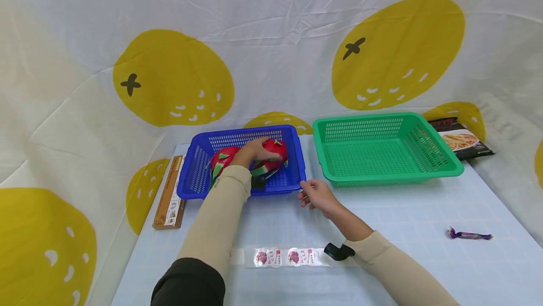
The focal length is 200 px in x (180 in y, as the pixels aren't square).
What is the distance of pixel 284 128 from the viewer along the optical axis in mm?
663

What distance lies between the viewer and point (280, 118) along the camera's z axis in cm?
70.7

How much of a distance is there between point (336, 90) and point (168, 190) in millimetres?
627

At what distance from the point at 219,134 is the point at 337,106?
41.4 centimetres

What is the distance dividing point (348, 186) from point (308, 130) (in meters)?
0.267

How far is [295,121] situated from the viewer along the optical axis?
0.715 metres

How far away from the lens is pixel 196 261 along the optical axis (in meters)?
0.265

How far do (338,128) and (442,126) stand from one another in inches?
13.25

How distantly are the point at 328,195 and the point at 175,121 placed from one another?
23.17 inches

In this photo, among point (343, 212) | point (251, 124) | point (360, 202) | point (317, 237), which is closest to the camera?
point (343, 212)

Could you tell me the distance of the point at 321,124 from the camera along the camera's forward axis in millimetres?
669

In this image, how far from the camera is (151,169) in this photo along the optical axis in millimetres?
644

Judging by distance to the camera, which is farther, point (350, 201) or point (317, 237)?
point (350, 201)

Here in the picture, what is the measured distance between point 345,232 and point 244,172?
251 mm

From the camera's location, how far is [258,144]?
52.8cm

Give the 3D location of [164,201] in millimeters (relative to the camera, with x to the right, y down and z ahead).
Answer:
(-323, 165, 591)

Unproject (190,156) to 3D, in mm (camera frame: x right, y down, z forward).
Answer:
(-250, 16, 601)

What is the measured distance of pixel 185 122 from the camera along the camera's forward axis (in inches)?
28.26

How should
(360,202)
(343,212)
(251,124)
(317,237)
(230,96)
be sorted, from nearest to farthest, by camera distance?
(343,212) < (317,237) < (360,202) < (230,96) < (251,124)

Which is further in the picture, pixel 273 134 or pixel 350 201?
pixel 273 134

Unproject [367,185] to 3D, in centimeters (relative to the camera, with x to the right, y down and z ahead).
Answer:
(29.3, 11.3, 60.5)

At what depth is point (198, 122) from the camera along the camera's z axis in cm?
71.7

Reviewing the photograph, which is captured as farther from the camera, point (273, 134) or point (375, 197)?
point (273, 134)
